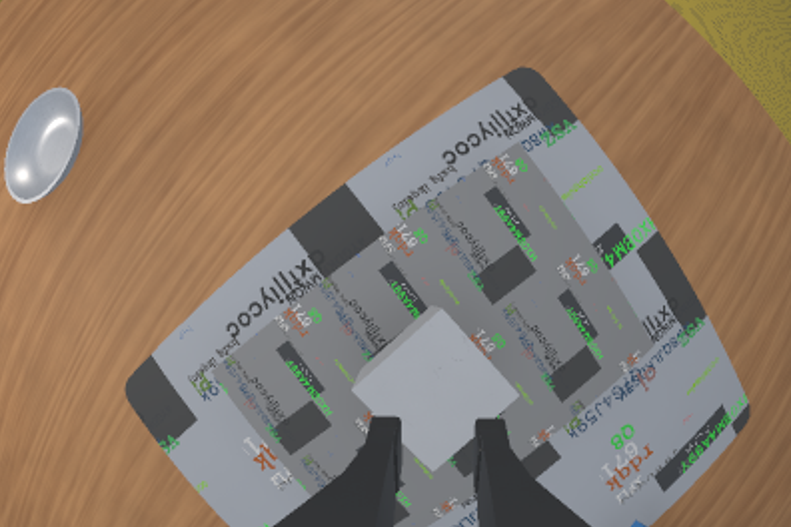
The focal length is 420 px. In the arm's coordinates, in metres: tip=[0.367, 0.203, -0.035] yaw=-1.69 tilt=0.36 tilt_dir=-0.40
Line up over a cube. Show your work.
Cube: at (434, 386)
Where the gripper would land: (427, 408)
Error right in the picture: about 0.003 m
Error up in the picture: about 0.009 m
Picture right, in the arm's axes = (cos(yaw), sin(yaw)) = (cos(-1.69), sin(-1.69)) = (-0.119, -0.993)
Picture up, in the arm's axes = (-sin(yaw), cos(yaw)) = (0.993, -0.119)
Move = error right * picture right + error up * picture up = 0.003 * (-0.119, -0.993) + 0.009 * (0.993, -0.119) = (0.009, -0.004) m
Target = tip + move = (0.367, 0.203) + (0.009, -0.004) = (0.376, 0.199) m
Length of the move = sqrt(0.009^2 + (-0.004)^2) = 0.010 m
Lined up already (within 0.02 m)? 0.010 < 0.02, so yes
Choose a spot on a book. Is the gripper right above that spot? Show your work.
Book: at (496, 294)
Where the gripper would land: (427, 408)
Error right in the picture: about 0.042 m
Error up in the picture: about 0.050 m
Picture right, in the arm's axes = (cos(yaw), sin(yaw)) = (cos(-1.69), sin(-1.69)) = (-0.119, -0.993)
Picture up, in the arm's axes = (-sin(yaw), cos(yaw)) = (0.993, -0.119)
Move = error right * picture right + error up * picture up = 0.042 * (-0.119, -0.993) + 0.050 * (0.993, -0.119) = (0.045, -0.048) m
Target = tip + move = (0.367, 0.203) + (0.045, -0.048) = (0.412, 0.155) m
Length of the move = sqrt(0.045^2 + (-0.048)^2) = 0.066 m
Lined up (within 0.02 m)? 0.066 >= 0.02, so no
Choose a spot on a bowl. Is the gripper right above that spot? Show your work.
Bowl: at (42, 146)
Where the gripper would land: (427, 408)
Error right in the picture: about -0.307 m
Error up in the picture: about 0.165 m
Picture right, in the arm's axes = (cos(yaw), sin(yaw)) = (cos(-1.69), sin(-1.69)) = (-0.119, -0.993)
Picture up, in the arm's axes = (-sin(yaw), cos(yaw)) = (0.993, -0.119)
Move = error right * picture right + error up * picture up = -0.307 * (-0.119, -0.993) + 0.165 * (0.993, -0.119) = (0.200, 0.285) m
Target = tip + move = (0.367, 0.203) + (0.200, 0.285) = (0.567, 0.488) m
Length of the move = sqrt(0.200^2 + 0.285^2) = 0.348 m
Lined up (within 0.02 m)? 0.348 >= 0.02, so no
